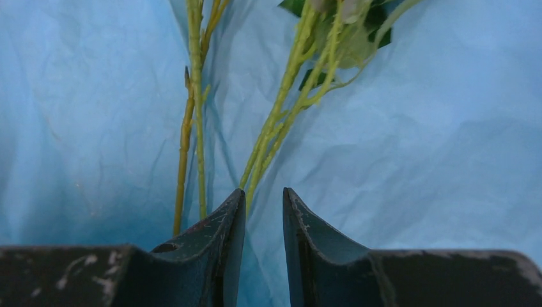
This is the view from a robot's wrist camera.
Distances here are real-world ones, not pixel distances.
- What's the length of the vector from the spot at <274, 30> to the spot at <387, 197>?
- 5.8 inches
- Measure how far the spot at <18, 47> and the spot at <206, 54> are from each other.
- 6.5 inches
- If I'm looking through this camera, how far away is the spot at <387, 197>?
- 8.1 inches
